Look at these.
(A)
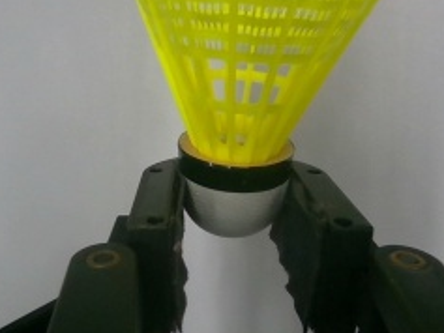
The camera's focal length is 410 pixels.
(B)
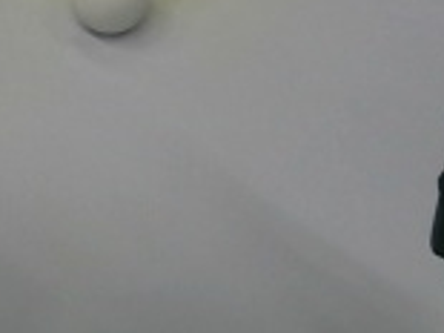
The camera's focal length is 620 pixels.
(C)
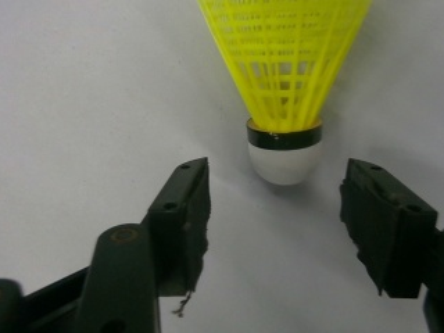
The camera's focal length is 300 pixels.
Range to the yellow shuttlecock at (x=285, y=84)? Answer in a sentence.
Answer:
The camera sees the yellow shuttlecock at (x=285, y=84) at a depth of 8.7cm.
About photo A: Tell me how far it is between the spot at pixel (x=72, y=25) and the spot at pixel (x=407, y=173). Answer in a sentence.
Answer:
Measured in 3D, the distance from the spot at pixel (x=72, y=25) to the spot at pixel (x=407, y=173) is 16.9cm.
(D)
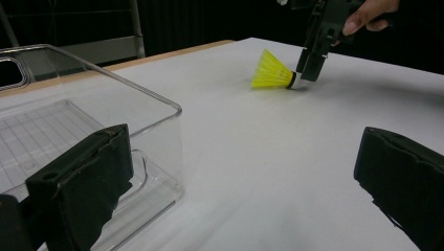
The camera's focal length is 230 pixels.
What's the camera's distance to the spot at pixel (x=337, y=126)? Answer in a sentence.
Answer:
Seen from the camera, the spot at pixel (x=337, y=126) lies at a depth of 28.7cm.
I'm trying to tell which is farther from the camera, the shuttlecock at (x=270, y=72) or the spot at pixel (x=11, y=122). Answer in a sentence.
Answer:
In this photo, of the shuttlecock at (x=270, y=72) and the spot at pixel (x=11, y=122), the more distant one is the shuttlecock at (x=270, y=72).
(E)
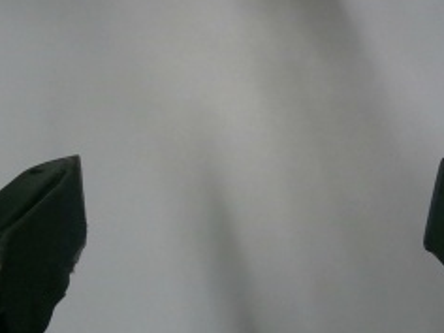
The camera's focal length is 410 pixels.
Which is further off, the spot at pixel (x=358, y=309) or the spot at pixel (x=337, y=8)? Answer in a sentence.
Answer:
In this photo, of the spot at pixel (x=358, y=309) and the spot at pixel (x=337, y=8), the more distant one is the spot at pixel (x=337, y=8).
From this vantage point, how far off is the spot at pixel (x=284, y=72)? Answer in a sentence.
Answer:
The distance from the camera to the spot at pixel (x=284, y=72) is 22.9cm.
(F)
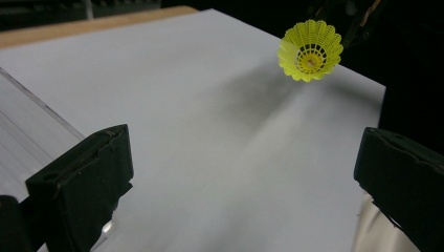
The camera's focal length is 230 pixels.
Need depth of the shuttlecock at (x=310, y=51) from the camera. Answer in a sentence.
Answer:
The estimated depth of the shuttlecock at (x=310, y=51) from the camera is 25.6cm.
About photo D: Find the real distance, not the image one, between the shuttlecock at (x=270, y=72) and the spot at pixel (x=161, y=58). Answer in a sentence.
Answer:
Measured in 3D, the distance from the shuttlecock at (x=270, y=72) to the spot at pixel (x=161, y=58) is 31.1cm.
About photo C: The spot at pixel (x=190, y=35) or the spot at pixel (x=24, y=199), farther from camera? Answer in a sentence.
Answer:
Given the spot at pixel (x=190, y=35) and the spot at pixel (x=24, y=199), the farther one from the lens is the spot at pixel (x=24, y=199).
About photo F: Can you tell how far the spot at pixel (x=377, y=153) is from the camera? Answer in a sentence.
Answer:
The z-distance from the camera to the spot at pixel (x=377, y=153) is 7.8cm.
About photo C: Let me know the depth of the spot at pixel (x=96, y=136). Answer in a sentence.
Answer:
Looking through the camera, the spot at pixel (x=96, y=136) is about 13.8cm away.
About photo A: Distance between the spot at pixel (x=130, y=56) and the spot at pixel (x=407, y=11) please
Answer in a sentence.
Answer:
From the spot at pixel (x=130, y=56) to the spot at pixel (x=407, y=11) it is 13.2cm.
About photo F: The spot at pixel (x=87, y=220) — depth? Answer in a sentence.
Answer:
Relative to the camera, the spot at pixel (x=87, y=220) sits at a depth of 6.3cm.
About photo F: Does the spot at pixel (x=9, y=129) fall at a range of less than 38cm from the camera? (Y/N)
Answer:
Y
